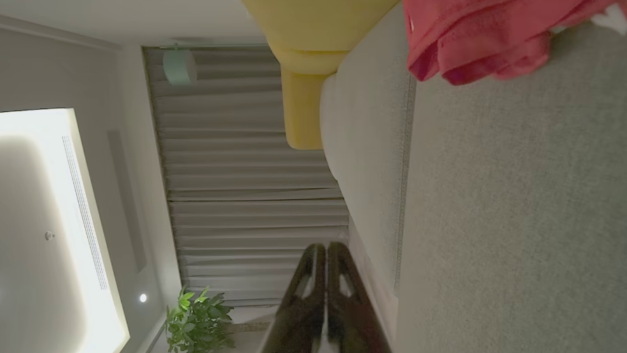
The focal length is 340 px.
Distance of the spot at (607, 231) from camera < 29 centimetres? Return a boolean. true
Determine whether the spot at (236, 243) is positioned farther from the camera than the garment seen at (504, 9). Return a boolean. true
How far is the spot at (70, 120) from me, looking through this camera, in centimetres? 276.5
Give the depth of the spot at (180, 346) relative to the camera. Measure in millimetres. 3214
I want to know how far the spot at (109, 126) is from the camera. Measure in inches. 132.1
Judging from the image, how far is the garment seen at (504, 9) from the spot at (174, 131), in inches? 153.4
